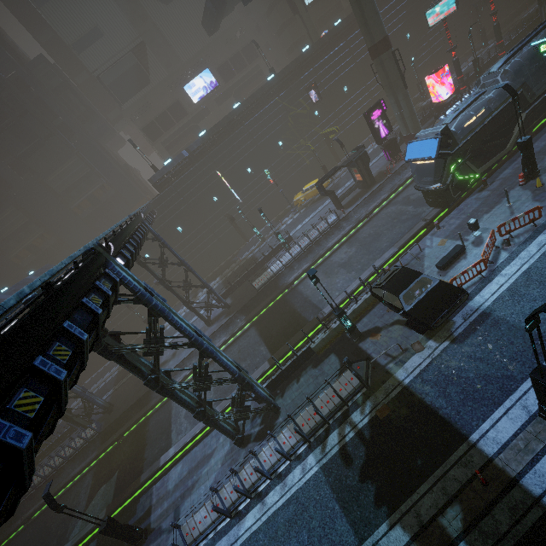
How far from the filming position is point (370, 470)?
34.1 ft

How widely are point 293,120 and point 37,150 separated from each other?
119ft

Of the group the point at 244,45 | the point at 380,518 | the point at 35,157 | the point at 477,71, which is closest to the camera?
the point at 380,518

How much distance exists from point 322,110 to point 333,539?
42.9m

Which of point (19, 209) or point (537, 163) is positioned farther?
point (19, 209)

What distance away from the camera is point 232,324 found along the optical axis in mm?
25859

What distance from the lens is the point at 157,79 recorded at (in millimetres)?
42875

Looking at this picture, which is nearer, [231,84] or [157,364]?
[157,364]

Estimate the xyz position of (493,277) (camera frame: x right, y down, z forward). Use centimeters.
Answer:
(1054, 22, 1305)

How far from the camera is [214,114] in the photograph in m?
46.7

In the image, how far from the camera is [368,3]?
898 inches

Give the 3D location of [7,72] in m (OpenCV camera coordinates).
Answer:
(-36.17, -27.23, 37.16)

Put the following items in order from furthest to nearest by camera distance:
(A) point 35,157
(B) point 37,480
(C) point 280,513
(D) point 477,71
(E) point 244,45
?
(E) point 244,45
(A) point 35,157
(D) point 477,71
(B) point 37,480
(C) point 280,513

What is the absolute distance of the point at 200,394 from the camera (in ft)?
46.2

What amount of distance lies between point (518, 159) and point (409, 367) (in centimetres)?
1628

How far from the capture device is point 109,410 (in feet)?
85.7

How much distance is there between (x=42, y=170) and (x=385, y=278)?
50.8 m

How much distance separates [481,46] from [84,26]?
56.9 m

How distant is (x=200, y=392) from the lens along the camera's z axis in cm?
1425

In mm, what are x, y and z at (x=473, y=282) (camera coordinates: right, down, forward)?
(9906, 484, 13461)

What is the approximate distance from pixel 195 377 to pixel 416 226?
697 inches

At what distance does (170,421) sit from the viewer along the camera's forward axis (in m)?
21.8
